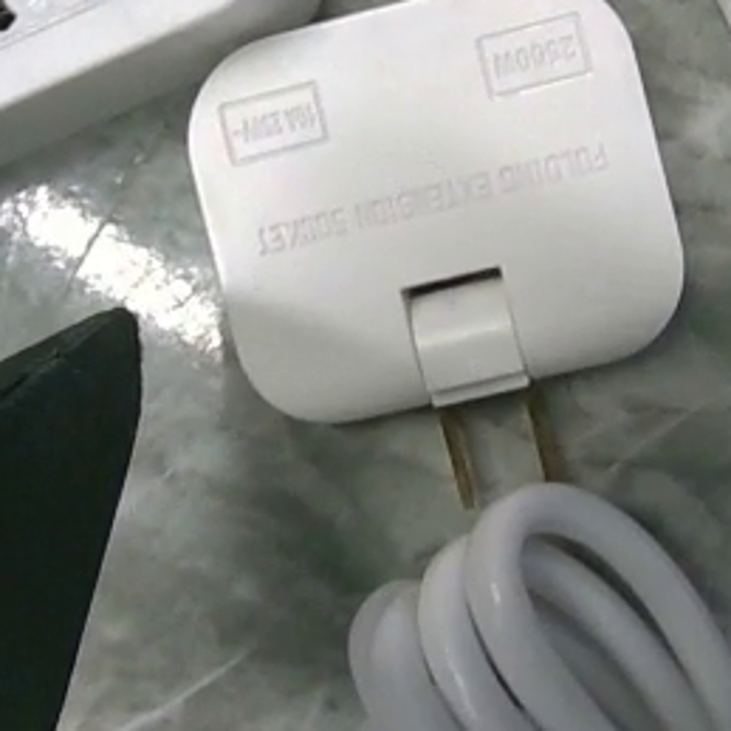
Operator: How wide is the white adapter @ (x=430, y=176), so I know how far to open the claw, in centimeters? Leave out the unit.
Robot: 6.5
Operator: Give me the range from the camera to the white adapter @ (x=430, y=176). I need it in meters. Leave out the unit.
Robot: 0.159
